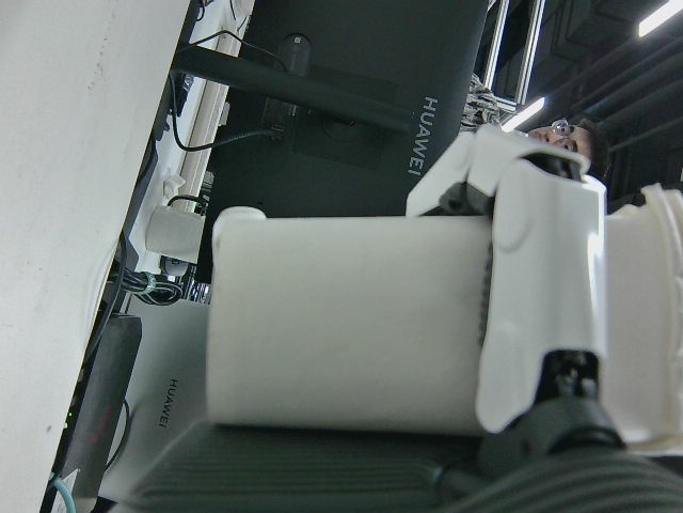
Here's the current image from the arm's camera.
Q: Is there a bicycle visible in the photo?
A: No, there is not.
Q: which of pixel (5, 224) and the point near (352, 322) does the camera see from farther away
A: Pixel (5, 224).
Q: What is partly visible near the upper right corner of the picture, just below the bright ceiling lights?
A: A person's head.
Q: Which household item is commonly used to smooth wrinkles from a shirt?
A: A clothes iron.
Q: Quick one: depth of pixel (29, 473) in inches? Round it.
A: 14 in.
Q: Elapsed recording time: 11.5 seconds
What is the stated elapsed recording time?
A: 11.5 seconds.
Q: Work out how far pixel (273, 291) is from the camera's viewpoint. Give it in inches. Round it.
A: 4 in.
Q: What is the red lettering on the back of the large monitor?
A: The lettering is white, not red.
